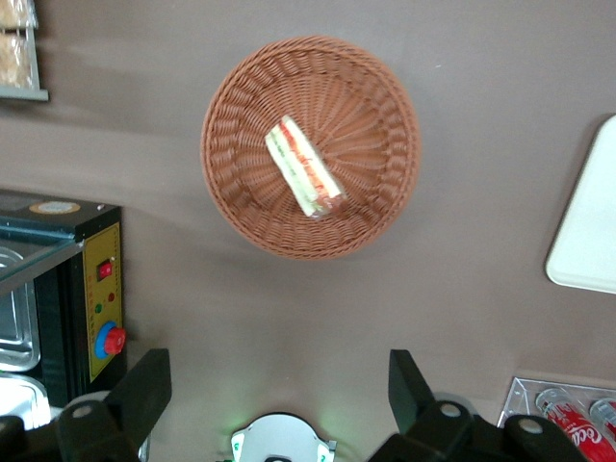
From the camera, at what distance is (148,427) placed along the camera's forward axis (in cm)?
12.9

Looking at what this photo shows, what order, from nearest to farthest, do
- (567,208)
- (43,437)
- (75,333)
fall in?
(43,437), (75,333), (567,208)

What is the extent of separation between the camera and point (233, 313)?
0.64 metres

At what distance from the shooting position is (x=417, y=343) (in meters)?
0.64

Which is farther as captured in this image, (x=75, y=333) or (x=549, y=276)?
(x=549, y=276)

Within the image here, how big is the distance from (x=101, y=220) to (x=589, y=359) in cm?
82.1

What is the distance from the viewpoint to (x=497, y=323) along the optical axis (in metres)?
0.63

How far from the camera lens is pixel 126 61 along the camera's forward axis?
0.52 m

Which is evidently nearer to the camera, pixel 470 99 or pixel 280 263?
pixel 470 99

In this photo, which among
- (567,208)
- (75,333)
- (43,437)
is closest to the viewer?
(43,437)

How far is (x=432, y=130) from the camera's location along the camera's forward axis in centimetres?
53.5

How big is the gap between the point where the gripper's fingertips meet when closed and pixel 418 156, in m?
0.40

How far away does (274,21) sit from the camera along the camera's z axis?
19.68 inches

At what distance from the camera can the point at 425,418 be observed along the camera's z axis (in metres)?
0.10

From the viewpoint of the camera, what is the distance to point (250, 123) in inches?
20.92

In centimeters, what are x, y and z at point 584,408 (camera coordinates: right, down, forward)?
(48.6, 30.6, 65.9)

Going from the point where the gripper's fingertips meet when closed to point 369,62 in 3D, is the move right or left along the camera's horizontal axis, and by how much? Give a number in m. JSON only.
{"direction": "right", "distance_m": 0.085}

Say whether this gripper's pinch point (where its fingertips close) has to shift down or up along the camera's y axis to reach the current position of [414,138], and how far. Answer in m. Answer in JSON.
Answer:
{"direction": "up", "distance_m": 0.181}

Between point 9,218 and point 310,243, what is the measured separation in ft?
1.29

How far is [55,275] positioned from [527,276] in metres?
0.69

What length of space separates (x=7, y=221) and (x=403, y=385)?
54.0 centimetres

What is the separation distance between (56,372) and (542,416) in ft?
2.58

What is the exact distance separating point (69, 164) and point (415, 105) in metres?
0.52

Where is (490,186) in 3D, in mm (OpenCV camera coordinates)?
(269, -75, 556)

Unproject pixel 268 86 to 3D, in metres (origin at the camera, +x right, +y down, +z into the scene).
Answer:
(-0.059, -0.208, 0.518)

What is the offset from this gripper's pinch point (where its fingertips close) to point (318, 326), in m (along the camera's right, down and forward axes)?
(0.025, 0.103, 0.477)
